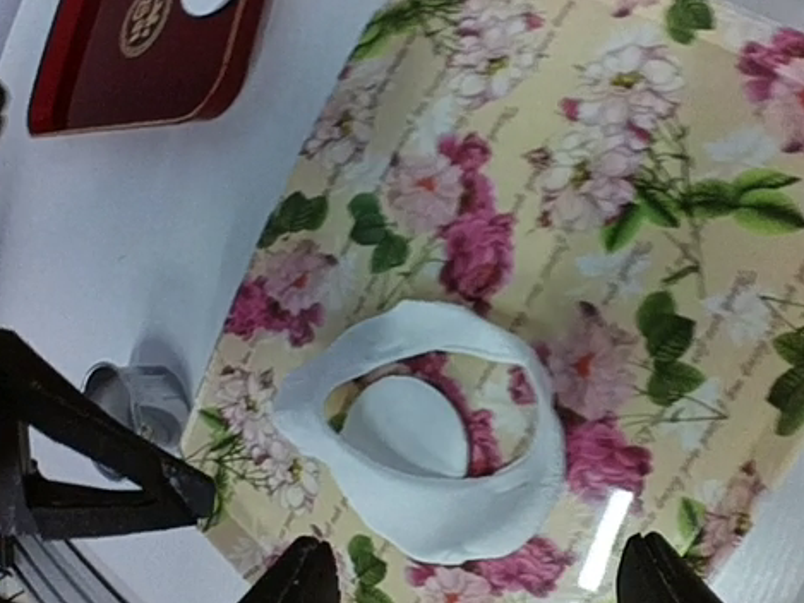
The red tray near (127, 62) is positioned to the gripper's left.
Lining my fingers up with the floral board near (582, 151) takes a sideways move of 3 centimetres right.
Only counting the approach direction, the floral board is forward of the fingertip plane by 14 centimetres.
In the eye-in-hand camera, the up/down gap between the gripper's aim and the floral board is 3 centimetres up.
